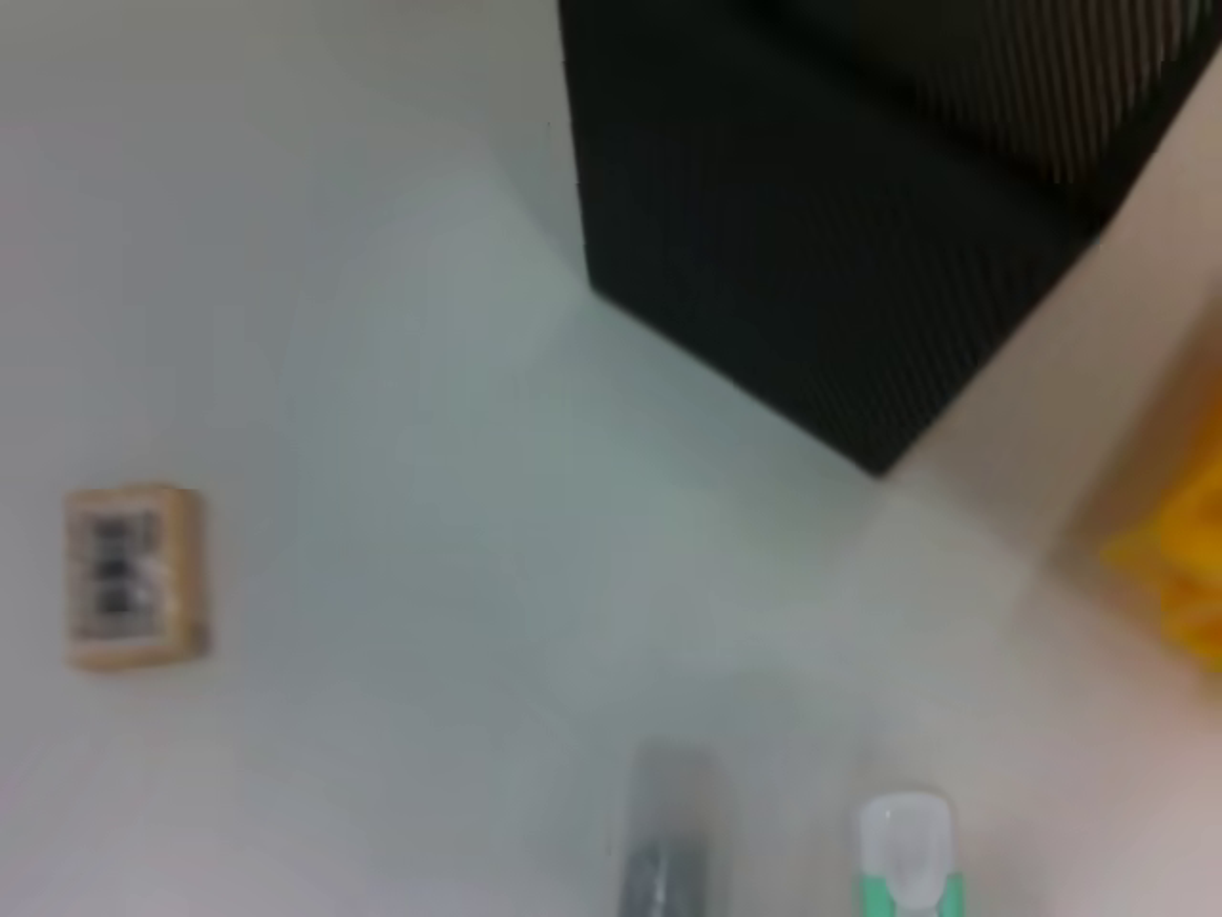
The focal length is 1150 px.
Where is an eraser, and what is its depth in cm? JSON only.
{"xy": [132, 572], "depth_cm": 21.1}
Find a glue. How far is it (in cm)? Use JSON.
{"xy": [663, 883], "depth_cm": 20.7}
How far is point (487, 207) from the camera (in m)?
0.24
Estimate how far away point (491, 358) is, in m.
0.23
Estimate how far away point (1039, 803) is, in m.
0.21
